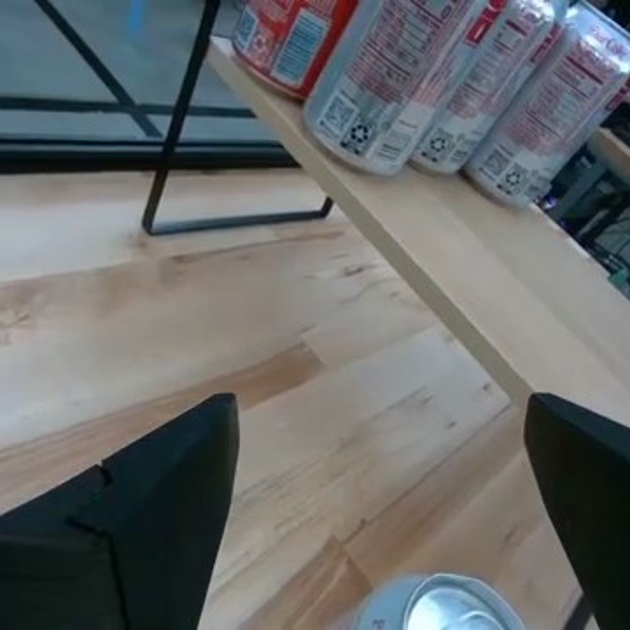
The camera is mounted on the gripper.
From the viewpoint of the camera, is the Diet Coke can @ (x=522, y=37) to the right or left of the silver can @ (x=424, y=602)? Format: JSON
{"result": "right"}
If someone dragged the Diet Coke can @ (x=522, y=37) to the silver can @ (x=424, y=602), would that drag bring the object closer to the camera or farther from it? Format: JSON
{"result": "closer"}
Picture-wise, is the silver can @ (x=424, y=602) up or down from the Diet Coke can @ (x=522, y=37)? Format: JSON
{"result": "down"}
